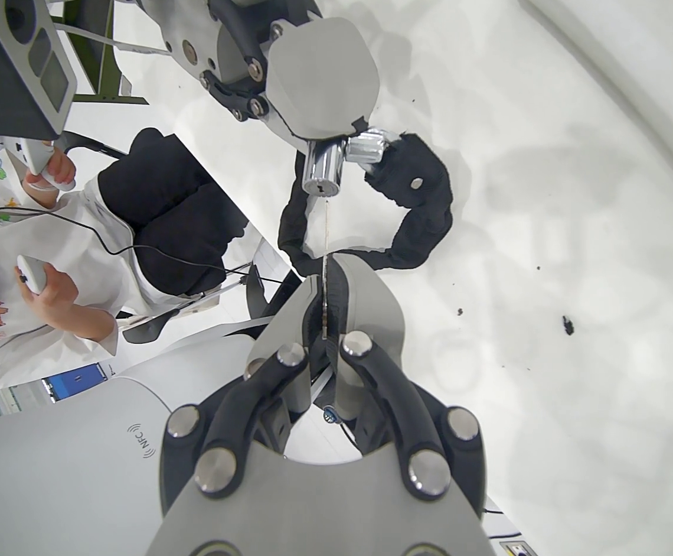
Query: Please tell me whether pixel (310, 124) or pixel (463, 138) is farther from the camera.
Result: pixel (463, 138)
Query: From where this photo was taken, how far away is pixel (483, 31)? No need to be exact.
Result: approx. 161 millimetres
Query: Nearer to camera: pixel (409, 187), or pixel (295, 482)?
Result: pixel (295, 482)
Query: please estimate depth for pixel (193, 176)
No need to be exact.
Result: approx. 605 millimetres
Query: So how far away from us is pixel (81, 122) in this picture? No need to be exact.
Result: approx. 2059 millimetres
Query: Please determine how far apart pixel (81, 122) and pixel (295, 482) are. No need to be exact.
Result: approx. 3111 millimetres
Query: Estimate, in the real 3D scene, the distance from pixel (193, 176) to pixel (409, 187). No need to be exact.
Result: approx. 599 millimetres
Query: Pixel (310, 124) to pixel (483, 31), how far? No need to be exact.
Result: approx. 140 millimetres
